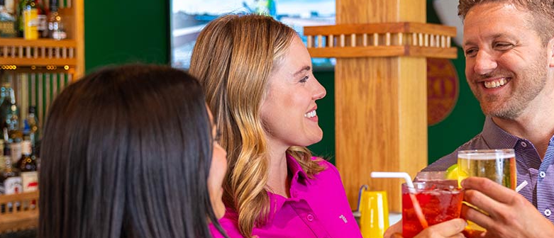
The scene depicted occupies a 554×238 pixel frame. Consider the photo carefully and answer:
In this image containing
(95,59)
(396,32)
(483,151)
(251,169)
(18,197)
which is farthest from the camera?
(95,59)

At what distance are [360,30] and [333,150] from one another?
4.24 m

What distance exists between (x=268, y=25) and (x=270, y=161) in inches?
10.5

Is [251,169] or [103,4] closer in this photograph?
[251,169]

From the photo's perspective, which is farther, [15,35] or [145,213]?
[15,35]

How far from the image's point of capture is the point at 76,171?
118 centimetres

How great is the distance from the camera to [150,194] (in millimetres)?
1186

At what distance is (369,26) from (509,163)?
2.06 meters

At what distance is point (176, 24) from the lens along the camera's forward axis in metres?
7.17

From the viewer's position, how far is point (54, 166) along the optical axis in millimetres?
1204

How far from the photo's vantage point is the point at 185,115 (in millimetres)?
1218

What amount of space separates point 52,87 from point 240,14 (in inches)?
135

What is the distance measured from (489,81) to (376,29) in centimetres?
151

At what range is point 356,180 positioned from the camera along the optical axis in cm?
358

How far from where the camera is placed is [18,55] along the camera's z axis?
4388 mm

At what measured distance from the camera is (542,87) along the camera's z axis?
78.0 inches

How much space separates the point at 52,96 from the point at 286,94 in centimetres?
345

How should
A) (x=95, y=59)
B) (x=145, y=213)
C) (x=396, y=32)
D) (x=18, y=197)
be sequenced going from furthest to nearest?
1. (x=95, y=59)
2. (x=18, y=197)
3. (x=396, y=32)
4. (x=145, y=213)

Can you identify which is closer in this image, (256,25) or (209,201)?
(209,201)

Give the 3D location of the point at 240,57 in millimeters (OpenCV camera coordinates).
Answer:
(-68, -116, 1753)

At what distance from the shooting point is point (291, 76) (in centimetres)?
180

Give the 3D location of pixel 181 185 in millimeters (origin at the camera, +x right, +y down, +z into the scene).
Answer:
(-123, 86, 1205)

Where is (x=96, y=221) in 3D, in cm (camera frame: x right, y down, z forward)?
(-23, 13, 117)
